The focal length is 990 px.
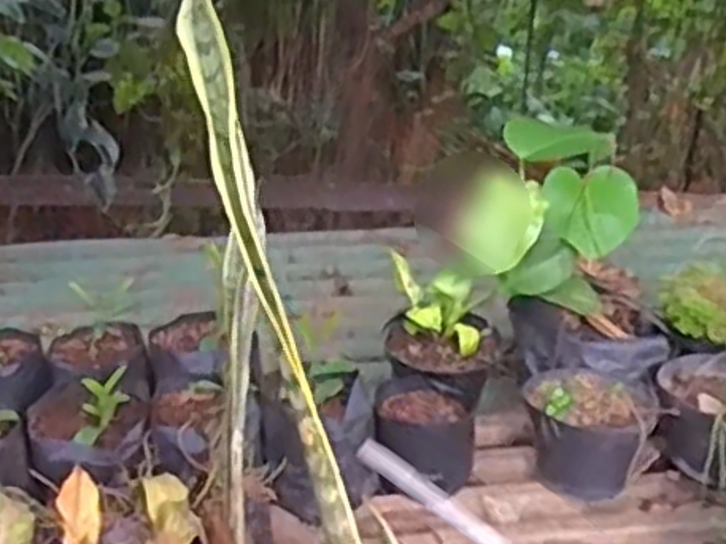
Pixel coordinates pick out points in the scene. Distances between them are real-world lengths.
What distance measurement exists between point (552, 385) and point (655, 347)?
0.708 ft

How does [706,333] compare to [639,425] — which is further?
[706,333]

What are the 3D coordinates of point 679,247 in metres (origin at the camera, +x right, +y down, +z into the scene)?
(0.635, -0.051, 2.034)

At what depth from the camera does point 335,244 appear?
1967 millimetres

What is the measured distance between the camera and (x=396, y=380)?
1.368 meters

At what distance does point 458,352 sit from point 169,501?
0.494m

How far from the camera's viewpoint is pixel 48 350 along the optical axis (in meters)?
1.344

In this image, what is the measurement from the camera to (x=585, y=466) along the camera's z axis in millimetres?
1248

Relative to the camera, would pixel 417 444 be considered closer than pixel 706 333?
Yes

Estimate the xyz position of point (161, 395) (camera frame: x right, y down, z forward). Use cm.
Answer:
(-26.2, 15.9, 127.1)

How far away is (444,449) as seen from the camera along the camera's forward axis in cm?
128.8

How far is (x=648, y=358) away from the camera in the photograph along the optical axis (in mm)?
1399

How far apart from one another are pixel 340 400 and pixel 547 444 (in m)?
0.266

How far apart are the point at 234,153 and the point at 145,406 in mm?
737

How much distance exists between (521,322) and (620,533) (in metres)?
0.337

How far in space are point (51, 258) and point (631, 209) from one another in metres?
1.077

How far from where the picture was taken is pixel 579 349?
4.654 feet

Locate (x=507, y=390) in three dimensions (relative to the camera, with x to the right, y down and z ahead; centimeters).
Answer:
(21.9, 18.0, 153.5)

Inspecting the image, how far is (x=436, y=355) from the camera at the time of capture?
140.4 cm

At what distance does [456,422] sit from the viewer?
127.7cm
